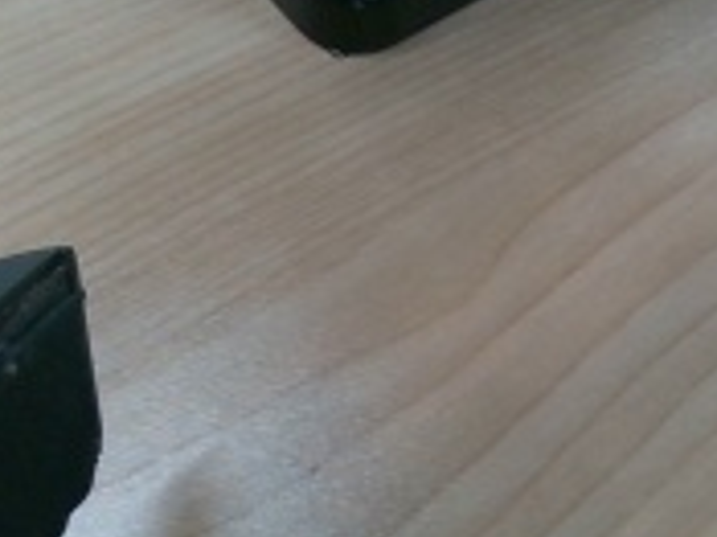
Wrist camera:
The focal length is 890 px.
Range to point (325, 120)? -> 0.153 m
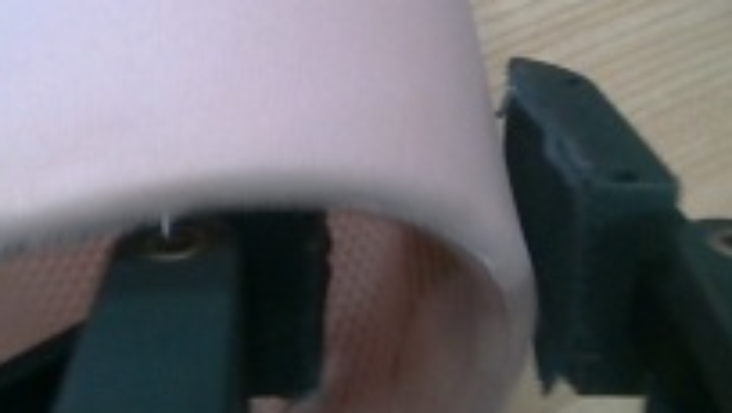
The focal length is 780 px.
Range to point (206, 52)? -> 0.077 m
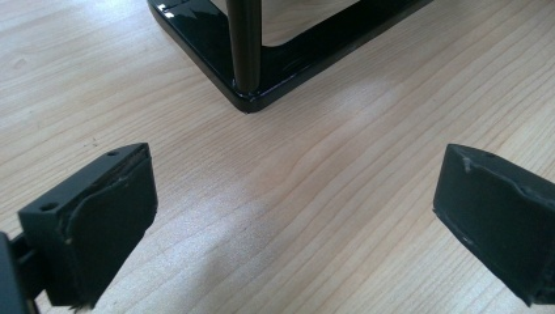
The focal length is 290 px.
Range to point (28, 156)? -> 0.163 m
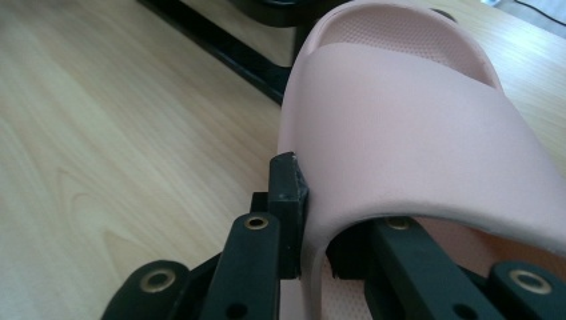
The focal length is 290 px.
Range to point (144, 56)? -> 0.300 m
